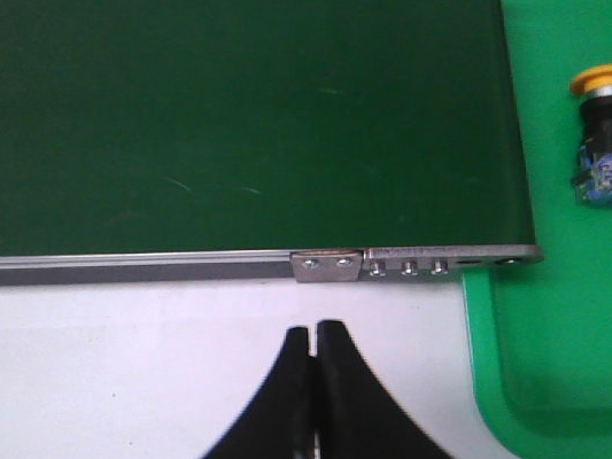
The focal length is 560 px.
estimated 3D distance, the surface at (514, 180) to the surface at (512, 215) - 1.7cm.
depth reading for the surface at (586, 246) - 32.2cm.
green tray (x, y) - (573, 388)
